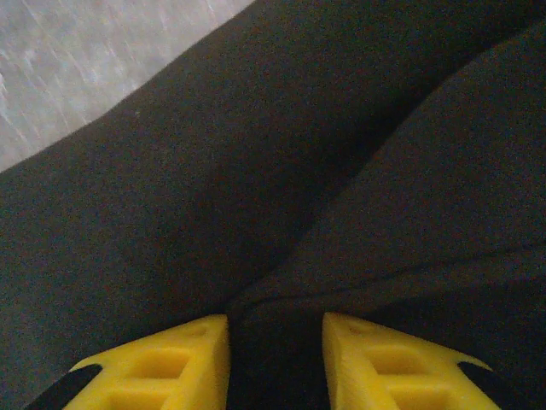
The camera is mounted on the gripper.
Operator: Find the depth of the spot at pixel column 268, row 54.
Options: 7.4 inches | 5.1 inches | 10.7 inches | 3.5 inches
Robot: 3.5 inches
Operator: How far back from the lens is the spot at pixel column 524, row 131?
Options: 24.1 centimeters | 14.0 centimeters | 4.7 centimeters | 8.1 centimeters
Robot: 8.1 centimeters
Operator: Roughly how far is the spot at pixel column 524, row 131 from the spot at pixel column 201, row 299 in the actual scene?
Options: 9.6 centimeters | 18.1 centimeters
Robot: 9.6 centimeters
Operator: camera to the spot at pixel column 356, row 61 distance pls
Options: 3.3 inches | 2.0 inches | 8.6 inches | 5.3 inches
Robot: 3.3 inches
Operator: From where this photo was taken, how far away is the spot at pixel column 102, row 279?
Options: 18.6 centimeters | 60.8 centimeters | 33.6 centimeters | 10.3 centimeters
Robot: 10.3 centimeters
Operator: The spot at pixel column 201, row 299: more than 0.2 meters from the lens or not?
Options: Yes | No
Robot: No
